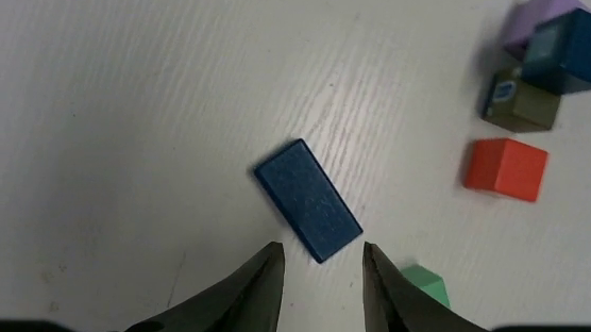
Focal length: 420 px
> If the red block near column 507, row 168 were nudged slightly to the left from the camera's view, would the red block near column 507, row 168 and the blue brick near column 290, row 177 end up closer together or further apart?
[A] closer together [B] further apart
A
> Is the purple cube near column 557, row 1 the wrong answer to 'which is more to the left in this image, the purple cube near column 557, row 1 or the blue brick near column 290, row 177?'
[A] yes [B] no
A
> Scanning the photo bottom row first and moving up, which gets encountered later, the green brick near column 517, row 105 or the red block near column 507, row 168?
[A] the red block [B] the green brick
B
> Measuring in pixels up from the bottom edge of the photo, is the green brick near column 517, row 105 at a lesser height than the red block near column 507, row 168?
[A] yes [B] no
B
